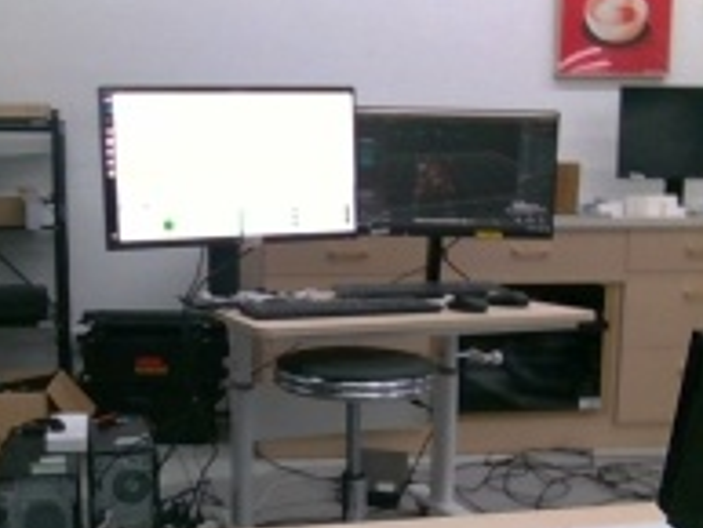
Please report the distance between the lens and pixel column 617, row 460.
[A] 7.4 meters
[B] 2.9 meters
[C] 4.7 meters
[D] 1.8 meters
[B] 2.9 meters
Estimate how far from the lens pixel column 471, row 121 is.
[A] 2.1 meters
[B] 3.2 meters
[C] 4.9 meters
[A] 2.1 meters
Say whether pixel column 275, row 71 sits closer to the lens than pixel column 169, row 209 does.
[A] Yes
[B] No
[B] No
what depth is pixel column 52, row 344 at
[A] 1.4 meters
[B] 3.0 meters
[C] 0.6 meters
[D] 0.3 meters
[B] 3.0 meters
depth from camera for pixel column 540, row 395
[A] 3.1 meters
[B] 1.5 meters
[A] 3.1 meters
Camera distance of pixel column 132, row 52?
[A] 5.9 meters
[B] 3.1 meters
[B] 3.1 meters
